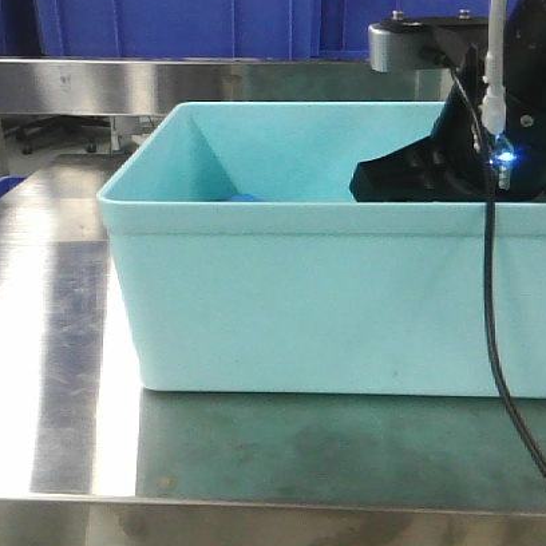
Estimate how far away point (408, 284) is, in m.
0.291
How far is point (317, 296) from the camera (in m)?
0.296
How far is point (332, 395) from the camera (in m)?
0.318
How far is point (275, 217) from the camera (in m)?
0.276
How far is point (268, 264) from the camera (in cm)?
29.0
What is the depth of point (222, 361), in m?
0.312
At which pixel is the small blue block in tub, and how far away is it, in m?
(238, 196), 0.514 m
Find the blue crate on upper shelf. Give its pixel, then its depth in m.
(83, 7), 0.771 m
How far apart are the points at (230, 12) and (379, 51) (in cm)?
45.3
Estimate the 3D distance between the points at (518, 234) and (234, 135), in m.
0.274
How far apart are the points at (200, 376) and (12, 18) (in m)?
0.715
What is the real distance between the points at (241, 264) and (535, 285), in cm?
13.0
